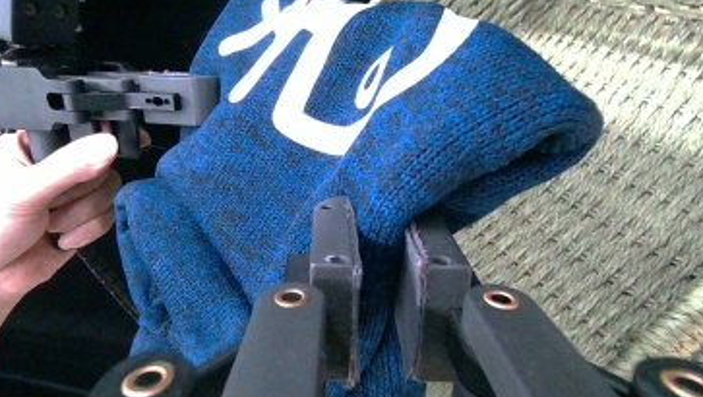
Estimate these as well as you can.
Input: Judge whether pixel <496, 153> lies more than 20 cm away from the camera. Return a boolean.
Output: False
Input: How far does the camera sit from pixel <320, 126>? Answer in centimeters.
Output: Maybe 16.5 cm.
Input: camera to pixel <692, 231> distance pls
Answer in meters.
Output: It's 0.220 m away.
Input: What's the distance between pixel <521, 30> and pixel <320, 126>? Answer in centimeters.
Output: Around 28.0 cm, point to point.
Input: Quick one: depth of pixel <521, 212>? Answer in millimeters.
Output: About 280 mm from the camera.
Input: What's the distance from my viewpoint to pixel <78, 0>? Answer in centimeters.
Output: Looks like 23.8 cm.
